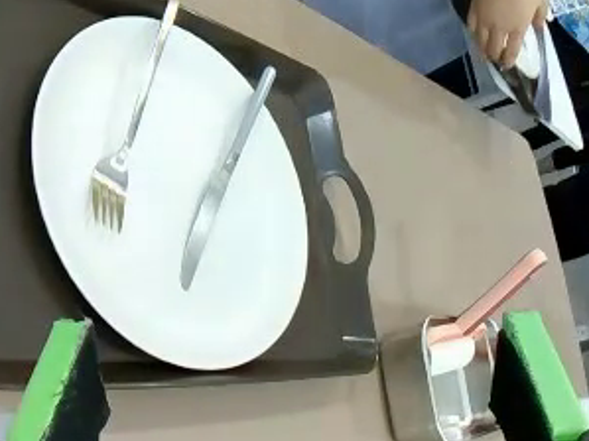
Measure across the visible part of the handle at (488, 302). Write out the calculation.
Real size ≈ 10.7 cm
Opposite edges: (460, 330), (541, 252)
Apparent size = √((541 − 460)² + (330 − 252)²) = 112 px
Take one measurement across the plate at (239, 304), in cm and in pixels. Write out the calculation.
Real size ≈ 25.0 cm
Opposite edges: (111, 21), (226, 366)
Apparent size = √((226 − 111)² + (366 − 21)²) = 364 px
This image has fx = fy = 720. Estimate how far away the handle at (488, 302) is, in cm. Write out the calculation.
Depth = focal length × real size / apparent size = 720 × 10.7 / 112 = 68.8 cm
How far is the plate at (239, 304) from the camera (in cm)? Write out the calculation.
Depth = focal length × real size / apparent size = 720 × 25.0 / 364 = 49.5 cm
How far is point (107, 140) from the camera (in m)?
0.463
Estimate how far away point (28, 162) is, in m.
0.418
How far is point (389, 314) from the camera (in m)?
0.683
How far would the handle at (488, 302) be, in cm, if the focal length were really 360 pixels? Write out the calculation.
Depth = focal length × real size / apparent size = 360 × 10.7 / 112 = 34.4 cm
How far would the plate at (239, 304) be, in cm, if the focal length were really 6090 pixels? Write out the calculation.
Depth = focal length × real size / apparent size = 6090 × 25.0 / 364 = 418.3 cm
